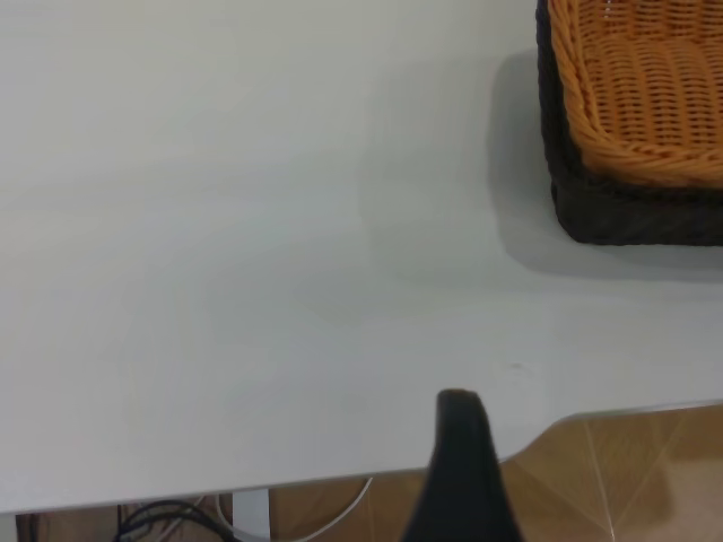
Prompt: Along the optical axis, what's the offset from point (307, 465) to point (434, 116), in mm?
Response: 109 mm.

Prompt: Along the optical axis, what's the offset from point (103, 353) to point (235, 98), in mm?
Response: 86 mm.

Prompt: What's the range from the camera to point (320, 131), in mm?
Response: 549 mm.

